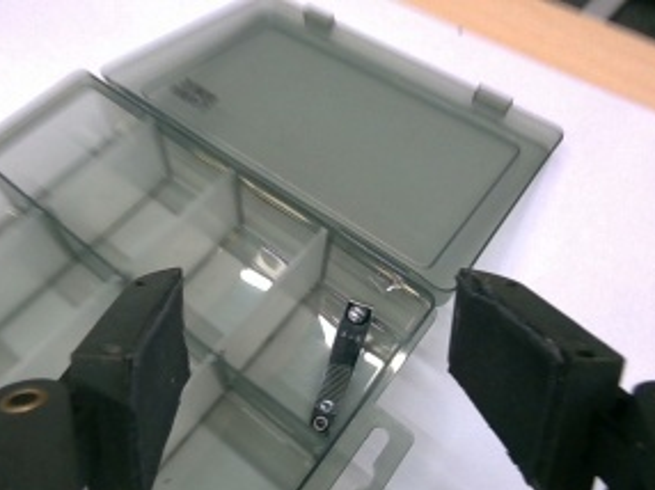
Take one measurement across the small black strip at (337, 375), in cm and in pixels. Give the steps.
Real size ≈ 5.2 cm
Edges: (318, 432), (361, 304)
Apparent size = √((361 - 318)² + (432 - 304)²) = 135 px
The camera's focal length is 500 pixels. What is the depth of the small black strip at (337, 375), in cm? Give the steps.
Distance = focal length · real size / apparent size = 500 · 5.2 / 135 = 19.3 cm
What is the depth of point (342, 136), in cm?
26.2
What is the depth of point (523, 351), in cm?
7.6
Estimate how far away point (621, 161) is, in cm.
25.7
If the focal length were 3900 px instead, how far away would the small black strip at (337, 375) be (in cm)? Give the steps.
Distance = focal length · real size / apparent size = 3900 · 5.2 / 135 = 150.2 cm
